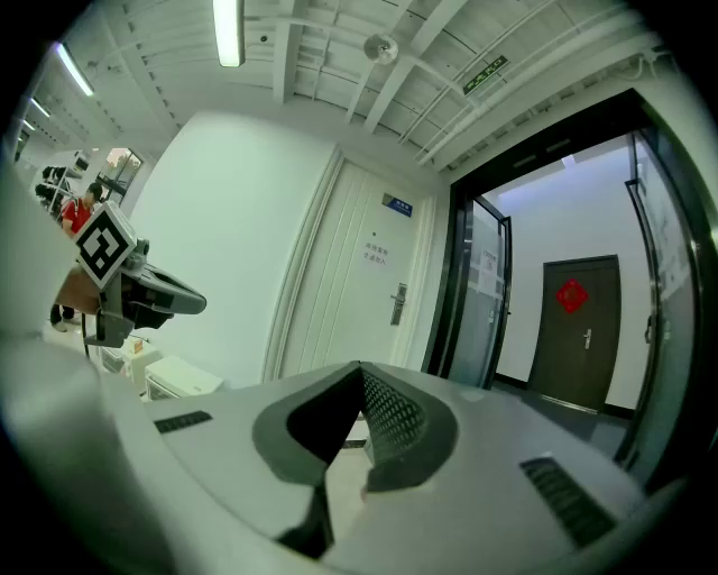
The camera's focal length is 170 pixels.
**What's the depth of point (311, 348) in this frame? In cm, please. Roughly is fine.**
110 centimeters

**What's the depth of point (281, 206) in this frame? In cm, please. Roughly is fine.**
104 centimeters

**What's the depth of point (375, 401) in this frame? In cm, please. Roughly is fine.**
9 centimeters

**What's the depth of point (461, 355) in this frame? In cm, please. Roughly is fine.**
128 centimeters

**What's the depth of point (407, 306) in this frame? In cm, please. Roughly is fine.**
133 centimeters

